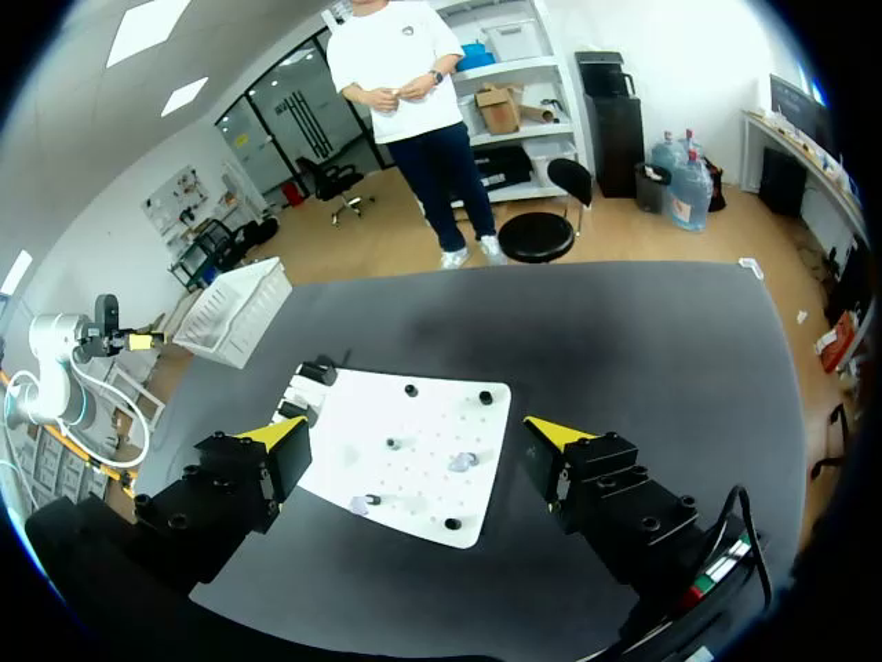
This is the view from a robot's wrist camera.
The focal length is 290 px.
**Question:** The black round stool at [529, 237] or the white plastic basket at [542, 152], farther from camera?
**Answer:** the white plastic basket

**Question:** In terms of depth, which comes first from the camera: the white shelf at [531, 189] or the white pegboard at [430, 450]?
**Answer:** the white pegboard

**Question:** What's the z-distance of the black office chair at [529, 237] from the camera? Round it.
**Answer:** 105 cm

